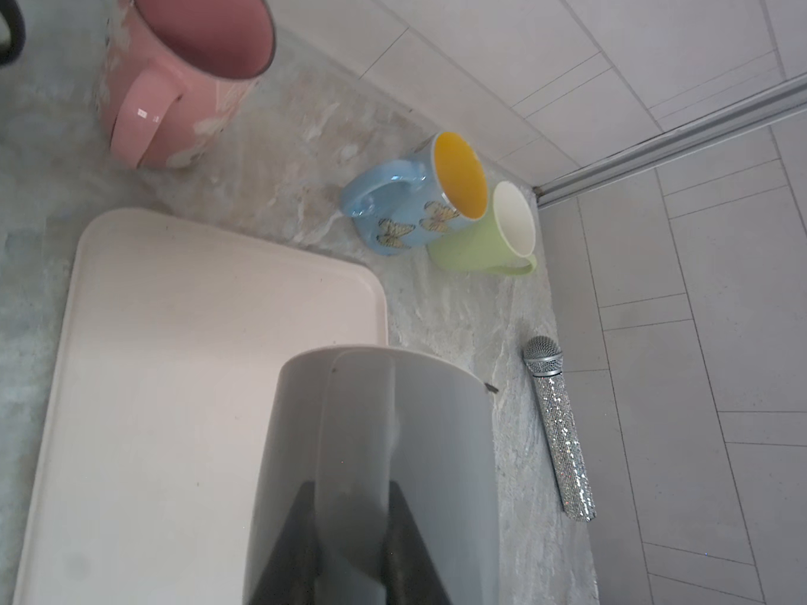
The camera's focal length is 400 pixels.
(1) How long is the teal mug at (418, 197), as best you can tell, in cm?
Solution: 13.5 centimetres.
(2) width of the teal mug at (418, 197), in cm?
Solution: 8.1 centimetres.
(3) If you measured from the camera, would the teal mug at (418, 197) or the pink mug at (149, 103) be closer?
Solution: The pink mug.
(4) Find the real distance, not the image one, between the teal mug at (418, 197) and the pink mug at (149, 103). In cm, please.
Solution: 21.8 centimetres.
